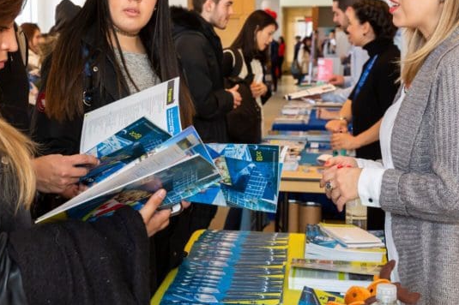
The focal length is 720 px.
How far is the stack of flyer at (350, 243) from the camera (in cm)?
189.8
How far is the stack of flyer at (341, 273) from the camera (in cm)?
171.6
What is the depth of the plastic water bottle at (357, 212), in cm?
318.4
